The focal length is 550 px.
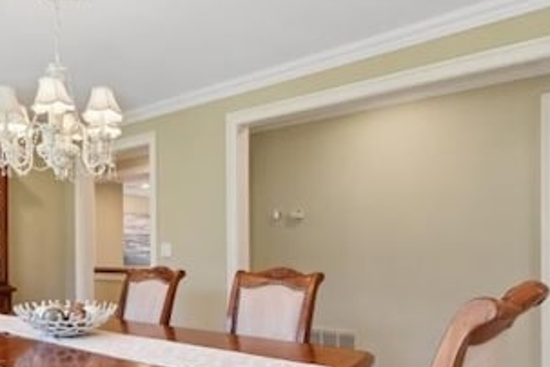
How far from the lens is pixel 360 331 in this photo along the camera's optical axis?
15.3 ft

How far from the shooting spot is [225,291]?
3.89 meters

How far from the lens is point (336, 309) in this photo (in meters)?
4.78

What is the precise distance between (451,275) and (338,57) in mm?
1890

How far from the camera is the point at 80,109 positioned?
14.4 ft

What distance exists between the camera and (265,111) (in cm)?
388

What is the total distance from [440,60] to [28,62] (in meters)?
2.41

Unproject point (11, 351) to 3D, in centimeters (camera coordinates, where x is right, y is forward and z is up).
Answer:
(-91, 171, -58)

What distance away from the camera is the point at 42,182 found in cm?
489

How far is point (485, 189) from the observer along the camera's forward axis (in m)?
4.30

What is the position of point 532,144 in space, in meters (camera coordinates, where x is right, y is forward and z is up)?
(1.67, 4.15, 0.23)

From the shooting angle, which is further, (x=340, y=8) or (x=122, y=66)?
(x=122, y=66)

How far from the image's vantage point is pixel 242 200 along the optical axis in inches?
155

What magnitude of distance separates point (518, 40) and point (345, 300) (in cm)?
246

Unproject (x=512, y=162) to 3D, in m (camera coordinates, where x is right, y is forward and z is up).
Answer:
(1.58, 4.22, 0.11)

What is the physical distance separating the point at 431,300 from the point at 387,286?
346mm

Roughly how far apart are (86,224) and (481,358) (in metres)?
4.29

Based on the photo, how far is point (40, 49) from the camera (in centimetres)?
315

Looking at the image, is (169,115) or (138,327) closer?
(138,327)

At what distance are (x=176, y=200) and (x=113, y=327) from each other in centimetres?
192

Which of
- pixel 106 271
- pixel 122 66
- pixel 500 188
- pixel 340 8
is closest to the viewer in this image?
pixel 340 8

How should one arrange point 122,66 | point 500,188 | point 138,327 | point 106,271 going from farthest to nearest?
1. point 106,271
2. point 500,188
3. point 122,66
4. point 138,327

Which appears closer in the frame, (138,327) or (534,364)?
(138,327)
